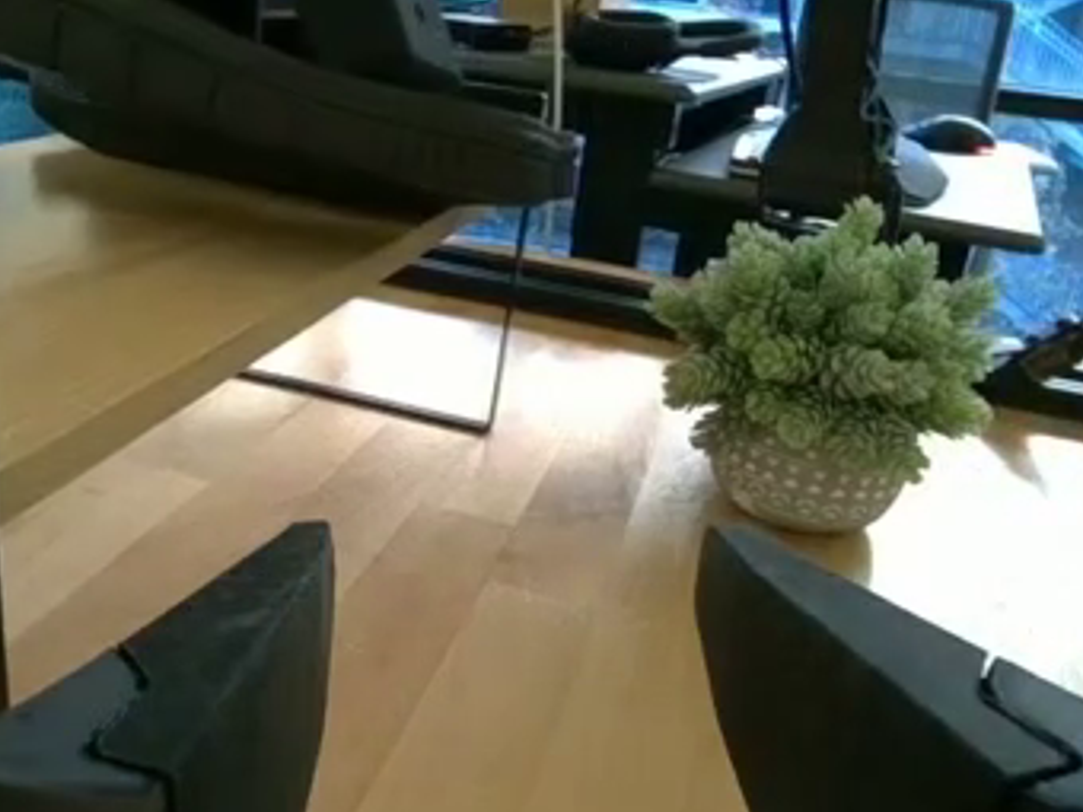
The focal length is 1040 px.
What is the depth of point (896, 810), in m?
0.069
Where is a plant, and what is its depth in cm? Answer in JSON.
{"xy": [836, 364], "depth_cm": 43.7}
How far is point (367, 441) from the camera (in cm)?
53.5
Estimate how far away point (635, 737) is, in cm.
34.5
